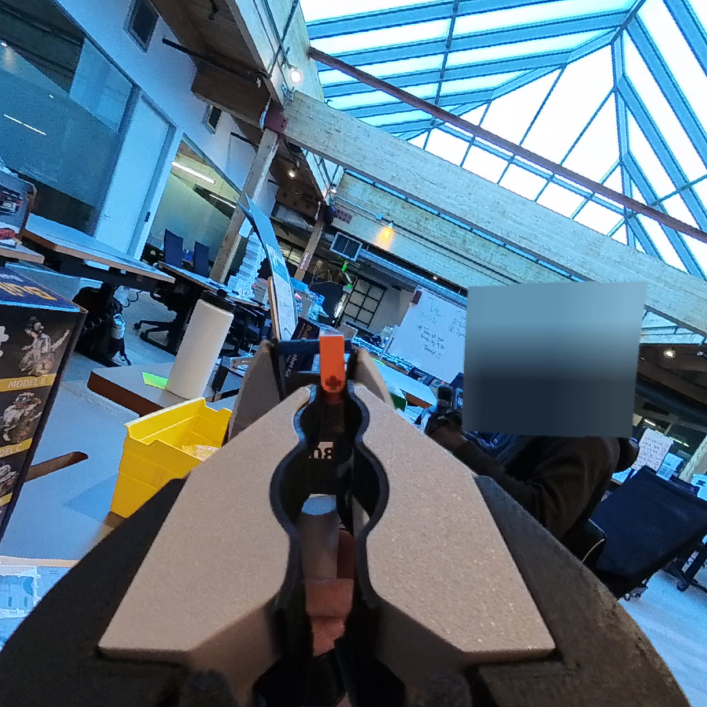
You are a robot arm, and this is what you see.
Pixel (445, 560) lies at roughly 73 mm from the camera.
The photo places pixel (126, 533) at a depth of 77 mm.
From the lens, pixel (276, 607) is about 64 mm away.
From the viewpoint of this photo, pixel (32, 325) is 253 mm away.
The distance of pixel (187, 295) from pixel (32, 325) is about 4694 mm.
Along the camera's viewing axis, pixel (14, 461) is 280 mm out.
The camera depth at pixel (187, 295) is 4681 mm.
